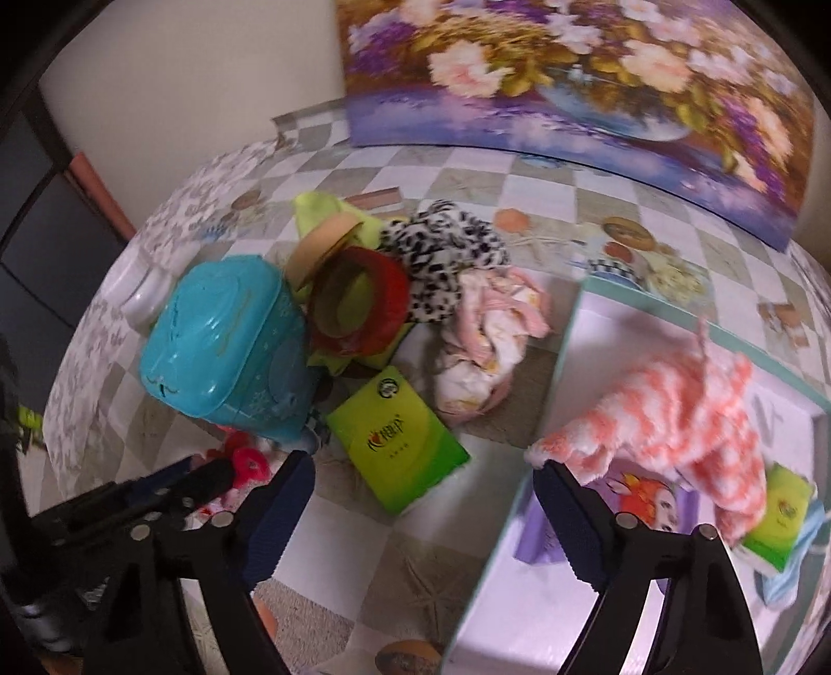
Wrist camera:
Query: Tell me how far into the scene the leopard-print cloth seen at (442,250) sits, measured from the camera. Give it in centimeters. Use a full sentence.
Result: The leopard-print cloth seen at (442,250) lies at roughly 14.1 centimeters from the camera.
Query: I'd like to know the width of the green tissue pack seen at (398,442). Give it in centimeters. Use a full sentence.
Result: The green tissue pack seen at (398,442) is approximately 4.7 centimeters in width.
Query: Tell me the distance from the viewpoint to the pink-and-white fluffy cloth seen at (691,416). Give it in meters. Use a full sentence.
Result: From the viewpoint of this photo, the pink-and-white fluffy cloth seen at (691,416) is 0.099 meters away.
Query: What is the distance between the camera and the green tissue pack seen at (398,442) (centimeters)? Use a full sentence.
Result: In this image, the depth of the green tissue pack seen at (398,442) is roughly 14.8 centimeters.
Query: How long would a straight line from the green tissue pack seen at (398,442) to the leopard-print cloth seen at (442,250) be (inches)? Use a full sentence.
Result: The green tissue pack seen at (398,442) and the leopard-print cloth seen at (442,250) are 3.6 inches apart.
